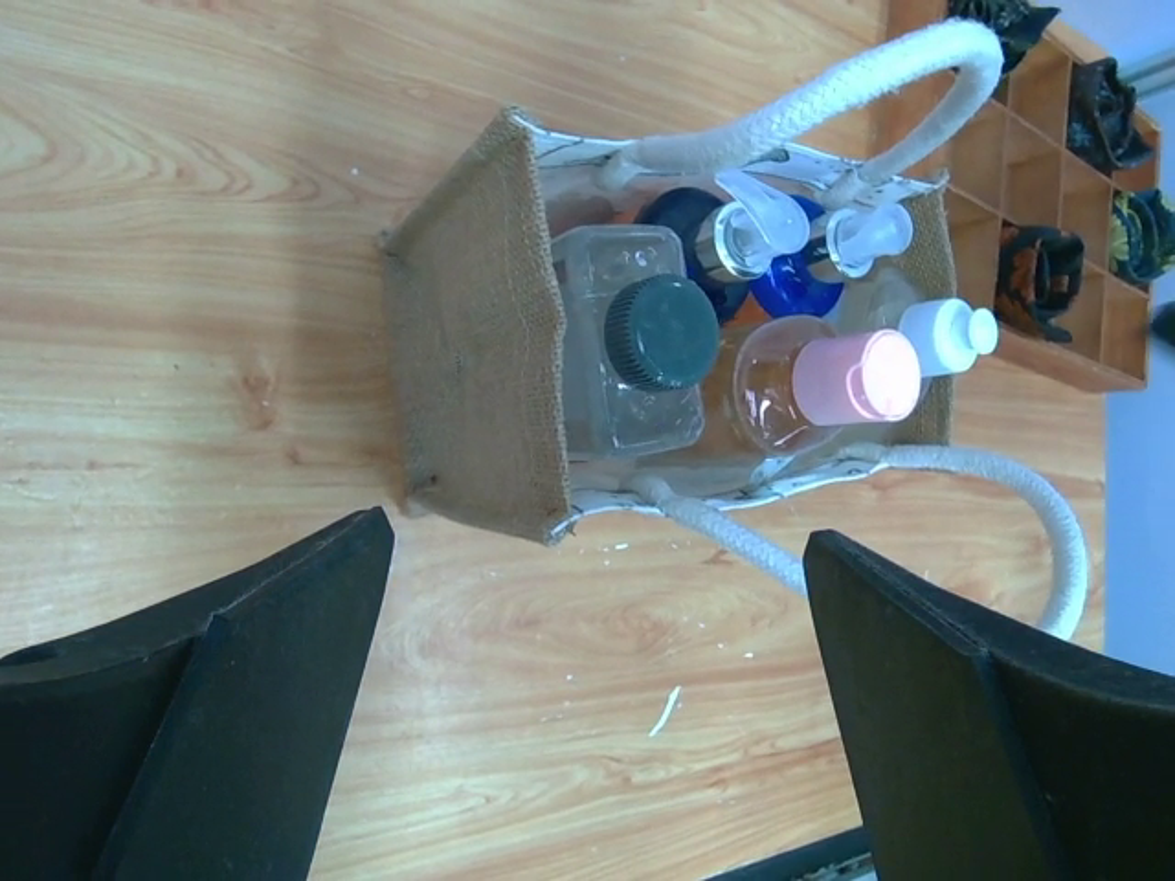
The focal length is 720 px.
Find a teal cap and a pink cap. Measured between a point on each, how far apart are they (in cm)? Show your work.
Teal cap: pixel (663, 322), depth ≈ 21.5 cm
Pink cap: pixel (863, 377), depth ≈ 22.7 cm
Gap across the image ≈ 6.7 cm
Depth gap = 22.7 - 21.5 = 1.2 cm
Total distance = sqrt(gap across the image^2 + depth gap^2) = sqrt(6.7^2 + 1.2^2) = 6.8 cm
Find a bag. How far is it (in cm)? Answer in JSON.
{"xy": [470, 289], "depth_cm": 27.1}
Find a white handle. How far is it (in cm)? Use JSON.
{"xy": [961, 44], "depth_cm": 17.2}
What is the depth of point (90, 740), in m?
0.064
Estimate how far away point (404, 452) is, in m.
0.349
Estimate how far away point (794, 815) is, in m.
0.488
